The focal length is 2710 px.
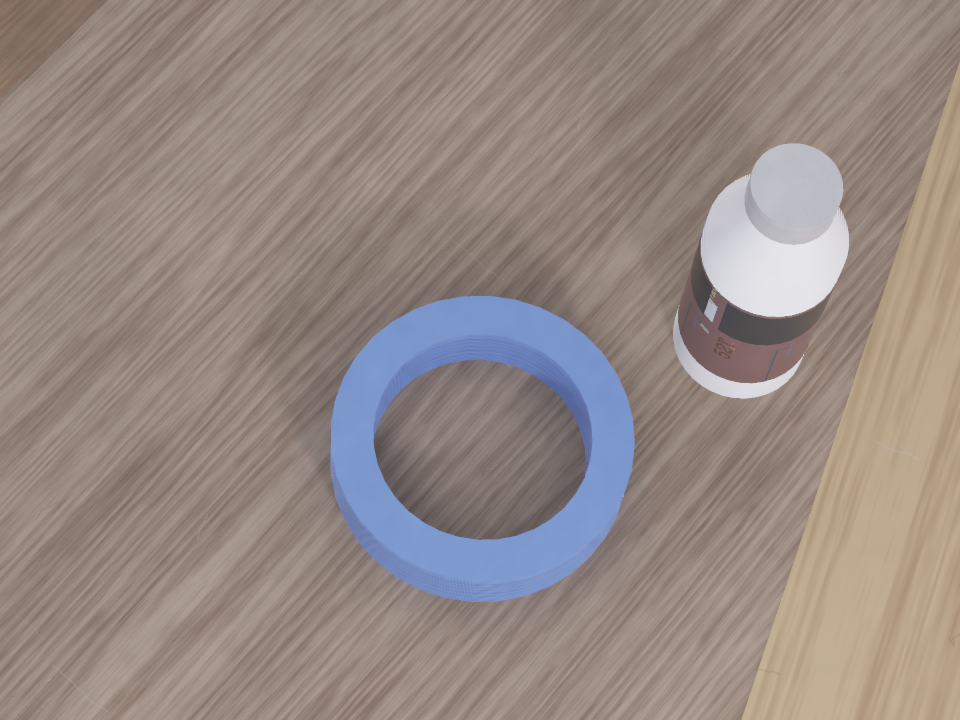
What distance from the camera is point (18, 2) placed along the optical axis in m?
1.996

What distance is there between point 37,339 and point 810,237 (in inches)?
11.13

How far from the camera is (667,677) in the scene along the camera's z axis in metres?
0.934

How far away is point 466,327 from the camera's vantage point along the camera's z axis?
3.125ft

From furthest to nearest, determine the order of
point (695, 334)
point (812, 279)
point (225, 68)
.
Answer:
1. point (225, 68)
2. point (695, 334)
3. point (812, 279)

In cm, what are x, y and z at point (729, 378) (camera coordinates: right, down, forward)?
(8.8, 0.7, 95.9)

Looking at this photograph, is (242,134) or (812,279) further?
(242,134)

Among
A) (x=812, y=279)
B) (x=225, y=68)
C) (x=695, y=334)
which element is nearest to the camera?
(x=812, y=279)

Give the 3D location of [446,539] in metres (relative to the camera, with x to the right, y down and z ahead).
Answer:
(-0.011, 0.061, 0.923)

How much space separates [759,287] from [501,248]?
13.2 centimetres

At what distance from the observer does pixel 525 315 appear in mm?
956

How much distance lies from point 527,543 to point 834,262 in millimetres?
141

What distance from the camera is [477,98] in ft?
3.327

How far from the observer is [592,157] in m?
1.008

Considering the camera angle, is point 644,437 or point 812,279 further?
point 644,437

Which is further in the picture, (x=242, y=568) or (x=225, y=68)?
(x=225, y=68)

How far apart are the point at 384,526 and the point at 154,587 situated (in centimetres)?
8.4

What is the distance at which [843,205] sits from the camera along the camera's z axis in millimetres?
1006

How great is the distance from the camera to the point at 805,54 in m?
1.029

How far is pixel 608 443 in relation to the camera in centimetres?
93.9

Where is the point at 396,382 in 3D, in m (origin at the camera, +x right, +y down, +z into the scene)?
(-0.029, 0.008, 0.955)

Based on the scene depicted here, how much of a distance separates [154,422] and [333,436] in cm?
6.9

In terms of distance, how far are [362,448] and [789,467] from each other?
6.07 inches
